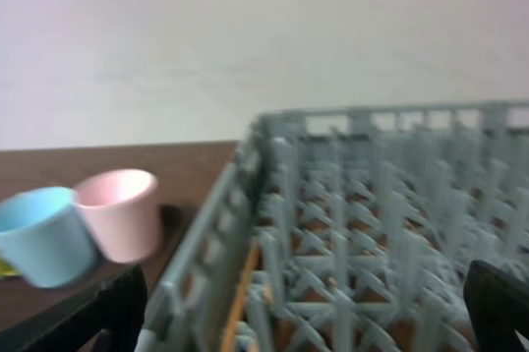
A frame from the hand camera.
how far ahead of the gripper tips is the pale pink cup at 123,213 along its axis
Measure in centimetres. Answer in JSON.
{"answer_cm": 19.3}

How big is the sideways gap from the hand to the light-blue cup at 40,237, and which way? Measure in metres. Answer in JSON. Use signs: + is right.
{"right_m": -0.242}

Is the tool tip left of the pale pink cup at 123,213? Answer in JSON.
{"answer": false}

